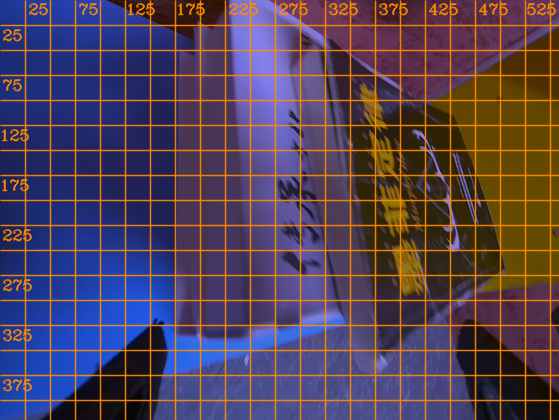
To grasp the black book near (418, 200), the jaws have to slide right.
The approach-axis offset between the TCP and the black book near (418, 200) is 9.5 cm.
